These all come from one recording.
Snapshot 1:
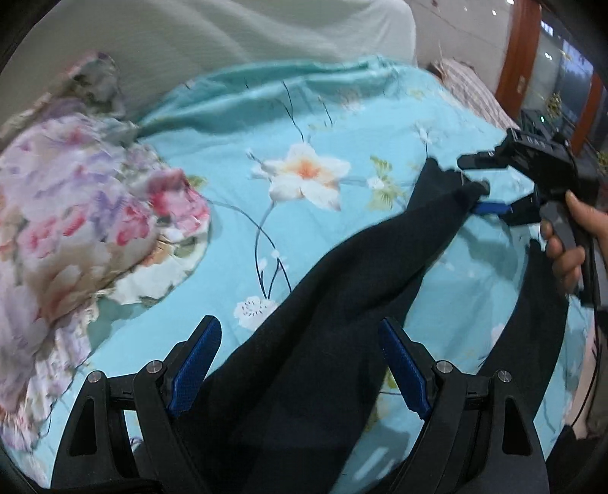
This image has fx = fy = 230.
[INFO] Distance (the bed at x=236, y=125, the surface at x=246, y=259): 20.0 cm
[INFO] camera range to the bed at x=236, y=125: 27.7 cm
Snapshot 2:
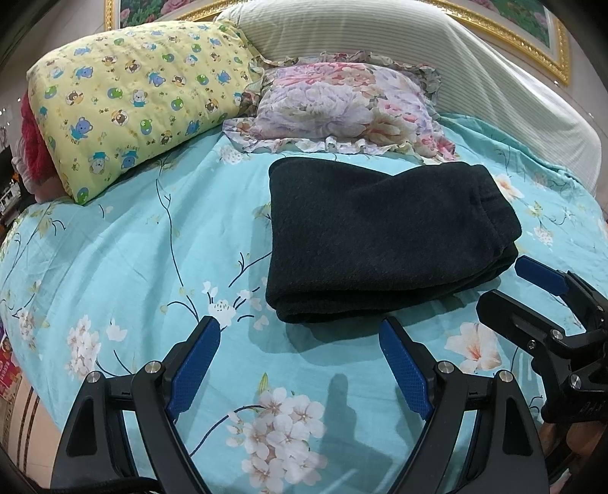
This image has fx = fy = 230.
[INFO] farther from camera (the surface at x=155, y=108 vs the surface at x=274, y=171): The surface at x=155, y=108
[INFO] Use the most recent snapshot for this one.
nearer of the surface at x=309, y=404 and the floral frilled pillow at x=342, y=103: The surface at x=309, y=404
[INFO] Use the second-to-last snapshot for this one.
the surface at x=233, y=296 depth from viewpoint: 18.3 cm
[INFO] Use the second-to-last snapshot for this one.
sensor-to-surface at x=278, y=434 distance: 12.2 cm
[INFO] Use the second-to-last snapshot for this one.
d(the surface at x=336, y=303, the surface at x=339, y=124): 28.6 cm
